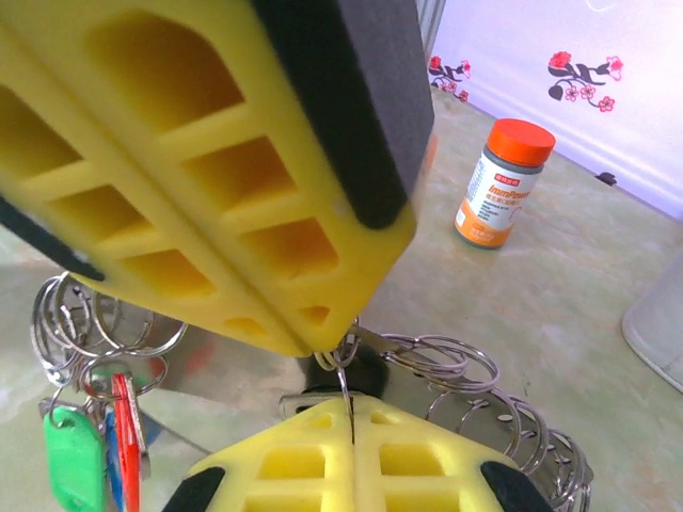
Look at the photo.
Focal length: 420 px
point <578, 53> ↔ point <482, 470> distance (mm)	664
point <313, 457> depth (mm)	72
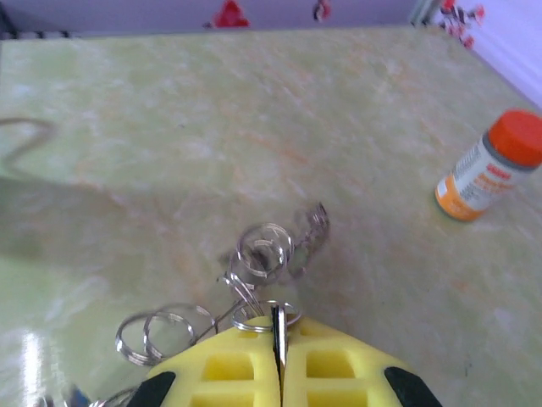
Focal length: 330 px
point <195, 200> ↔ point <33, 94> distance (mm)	223
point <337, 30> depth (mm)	546
